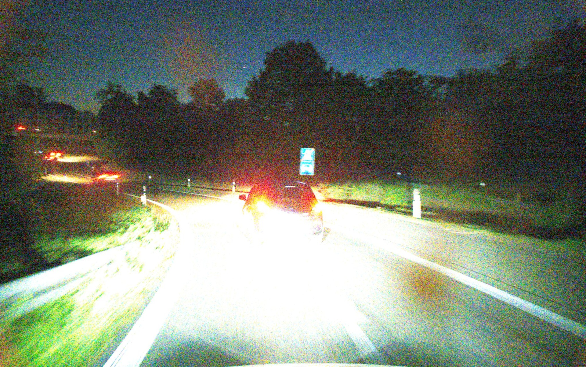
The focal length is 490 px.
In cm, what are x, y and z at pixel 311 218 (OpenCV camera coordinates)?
(29, 76, 1024)

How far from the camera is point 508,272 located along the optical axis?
8.02 m

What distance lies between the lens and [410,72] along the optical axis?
3373 cm

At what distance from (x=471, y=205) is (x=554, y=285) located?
2969cm

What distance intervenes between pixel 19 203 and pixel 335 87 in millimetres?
23379

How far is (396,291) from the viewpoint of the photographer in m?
6.87

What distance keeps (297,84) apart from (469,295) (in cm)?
3620

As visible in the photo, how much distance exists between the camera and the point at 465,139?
52.3m

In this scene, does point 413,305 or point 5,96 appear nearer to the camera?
point 413,305

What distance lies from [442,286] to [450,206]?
29.7m

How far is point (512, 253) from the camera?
1018 centimetres

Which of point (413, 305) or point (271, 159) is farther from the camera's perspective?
point (271, 159)

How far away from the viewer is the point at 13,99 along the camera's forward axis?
58.6 ft

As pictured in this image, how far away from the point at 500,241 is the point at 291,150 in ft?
105

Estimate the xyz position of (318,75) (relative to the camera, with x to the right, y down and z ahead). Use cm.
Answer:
(186, -899, 4451)

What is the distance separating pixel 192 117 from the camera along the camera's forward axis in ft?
261

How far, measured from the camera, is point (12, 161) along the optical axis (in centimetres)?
1567

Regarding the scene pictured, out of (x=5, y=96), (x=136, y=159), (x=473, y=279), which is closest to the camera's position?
(x=473, y=279)

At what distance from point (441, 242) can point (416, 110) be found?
65.8 feet

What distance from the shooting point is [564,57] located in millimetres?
17478

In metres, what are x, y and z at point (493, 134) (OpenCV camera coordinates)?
(7.42, -1.66, 18.71)

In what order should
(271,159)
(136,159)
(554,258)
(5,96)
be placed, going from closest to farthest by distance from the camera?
(554,258)
(5,96)
(271,159)
(136,159)

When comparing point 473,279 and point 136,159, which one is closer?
point 473,279
